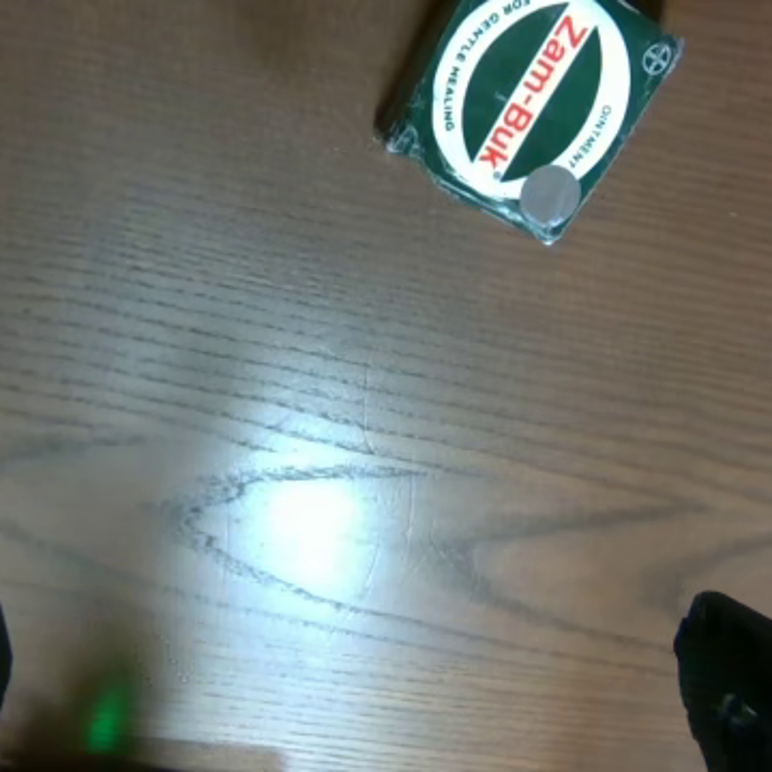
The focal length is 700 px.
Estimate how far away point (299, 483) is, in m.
0.27
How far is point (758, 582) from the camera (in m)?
0.30
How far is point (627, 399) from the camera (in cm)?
26.0
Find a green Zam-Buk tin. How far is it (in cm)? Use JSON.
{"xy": [543, 71], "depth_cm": 18.7}
